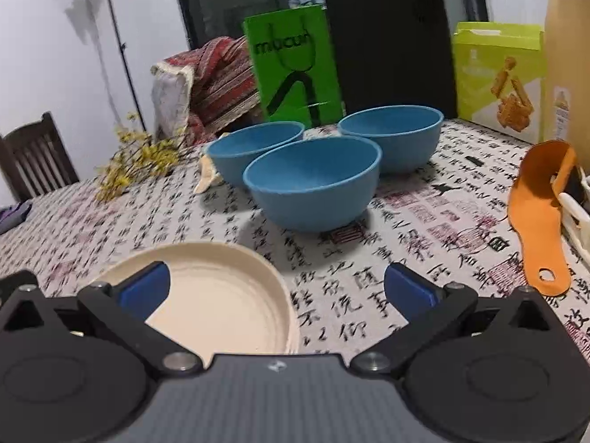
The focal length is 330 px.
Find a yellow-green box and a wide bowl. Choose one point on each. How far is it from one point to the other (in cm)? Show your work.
Yellow-green box: pixel (499, 60), depth ≈ 43.6 cm
Wide bowl: pixel (312, 202), depth ≈ 29.8 cm
Offset across the image ≈ 41.3 cm
Depth offset = 43.6 - 29.8 = 13.8 cm
Distance = √(offset across the image² + depth offset²) = √(41.3² + 13.8²) = 43.5 cm
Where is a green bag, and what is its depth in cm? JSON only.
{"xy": [290, 41], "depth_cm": 65.6}
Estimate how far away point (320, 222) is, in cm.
31.8
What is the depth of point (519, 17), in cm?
186.2
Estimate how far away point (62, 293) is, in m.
0.342
